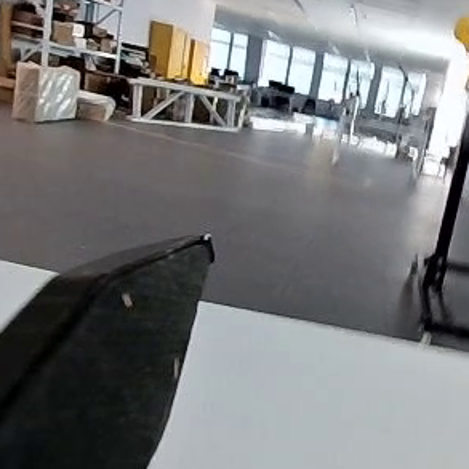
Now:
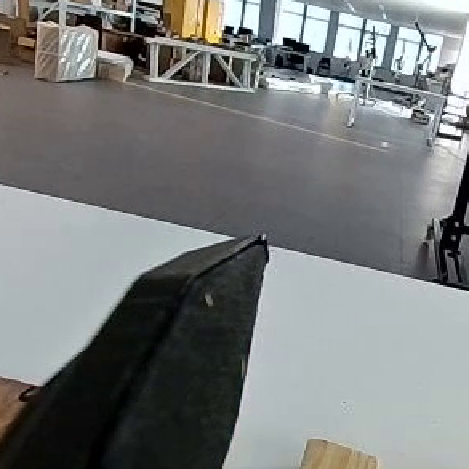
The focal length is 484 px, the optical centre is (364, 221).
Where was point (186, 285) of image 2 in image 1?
on the gripper
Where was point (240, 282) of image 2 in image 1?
on the gripper
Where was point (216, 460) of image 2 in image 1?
on the gripper
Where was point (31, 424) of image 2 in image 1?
on the gripper
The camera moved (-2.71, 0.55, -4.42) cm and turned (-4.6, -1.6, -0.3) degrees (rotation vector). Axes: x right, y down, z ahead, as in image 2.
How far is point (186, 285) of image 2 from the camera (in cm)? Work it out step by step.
Same point in image 1: it moves with the camera, so can't triangulate
Depth by eye ≈ 6.9 cm
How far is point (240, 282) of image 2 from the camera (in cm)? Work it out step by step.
Same point in image 1: it moves with the camera, so can't triangulate
Depth by eye ≈ 8.6 cm
